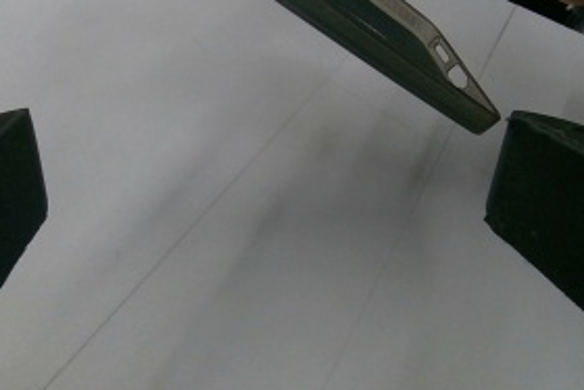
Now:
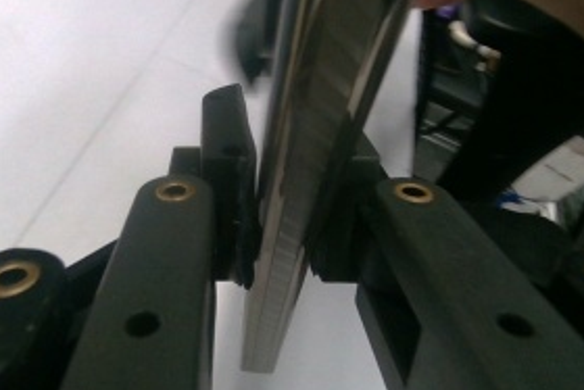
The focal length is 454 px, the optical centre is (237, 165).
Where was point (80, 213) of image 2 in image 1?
[244, 217]
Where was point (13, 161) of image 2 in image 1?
[191, 159]
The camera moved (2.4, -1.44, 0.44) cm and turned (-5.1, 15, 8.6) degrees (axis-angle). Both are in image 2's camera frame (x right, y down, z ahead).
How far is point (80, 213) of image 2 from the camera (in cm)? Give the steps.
Match in image 1: (244, 217)
Lens distortion: small
Without the rotation = (244, 217) rotated by (5.1, -15, -8.6) degrees = (128, 185)
Disparity in x = 128 − 80 = 48 px
Pixels from centre = 128 − 237 = -109 px
Depth = (focal length × move right − pixels from centre × move ahead) ÷ disparity = (454 × 2.4 − (-109) × 0.44) ÷ 48 = (1089.6 − (-47.96)) ÷ 48 = 1137.56 ÷ 48 = 23.7 cm
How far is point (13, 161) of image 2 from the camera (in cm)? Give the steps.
Match in image 1: (191, 159)
Lens distortion: small
Without the rotation = (191, 159) rotated by (5.1, -15, -8.6) degrees = (61, 133)
Disparity in x = 61 − 13 = 48 px
Pixels from centre = 61 − 237 = -176 px
Depth = (focal length × move right − pixels from centre × move ahead) ÷ disparity = (454 × 2.4 − (-176) × 0.44) ÷ 48 = (1089.6 − (-77.44)) ÷ 48 = 1167.04 ÷ 48 = 24.3 cm
